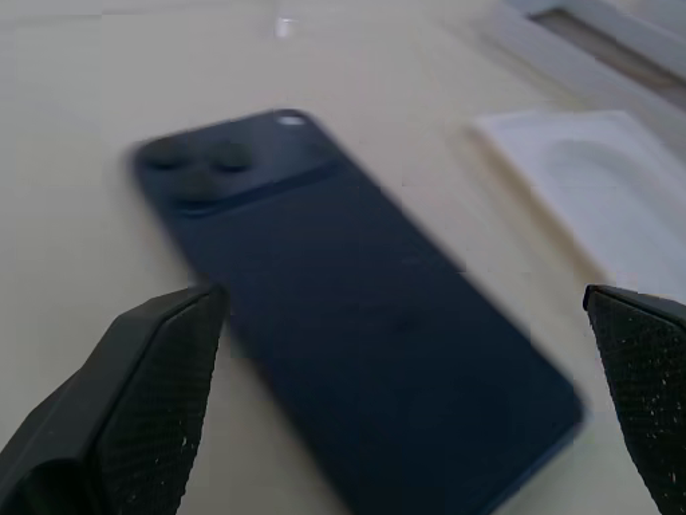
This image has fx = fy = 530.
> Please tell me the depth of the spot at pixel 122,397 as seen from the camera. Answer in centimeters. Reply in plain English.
Measured from the camera, the spot at pixel 122,397 is 6.3 cm away.
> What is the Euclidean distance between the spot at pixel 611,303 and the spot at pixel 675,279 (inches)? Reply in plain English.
A string stretched from the spot at pixel 611,303 to the spot at pixel 675,279 would measure 5.3 in.
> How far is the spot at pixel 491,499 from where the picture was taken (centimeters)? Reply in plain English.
From where the picture was taken, the spot at pixel 491,499 is about 12.2 cm away.
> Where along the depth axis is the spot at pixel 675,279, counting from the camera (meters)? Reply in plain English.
The spot at pixel 675,279 sits 0.200 m from the camera.
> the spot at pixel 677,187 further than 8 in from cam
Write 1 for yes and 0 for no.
1
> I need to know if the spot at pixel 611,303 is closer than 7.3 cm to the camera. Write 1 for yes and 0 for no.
0
